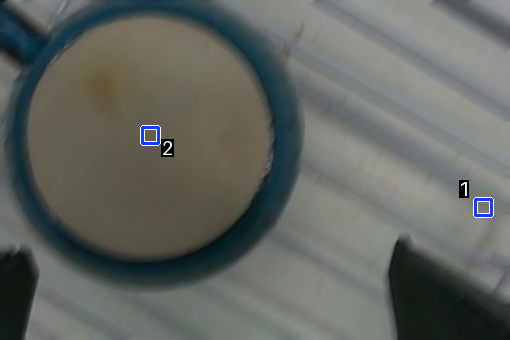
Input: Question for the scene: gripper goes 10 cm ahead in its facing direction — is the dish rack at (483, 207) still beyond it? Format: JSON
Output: {"estimate": false}
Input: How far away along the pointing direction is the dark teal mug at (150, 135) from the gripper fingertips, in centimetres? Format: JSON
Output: {"estimate_cm": 3.3}
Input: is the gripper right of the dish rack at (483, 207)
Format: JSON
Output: {"estimate": false}
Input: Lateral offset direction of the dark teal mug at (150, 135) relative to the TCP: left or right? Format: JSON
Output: {"estimate": "left"}
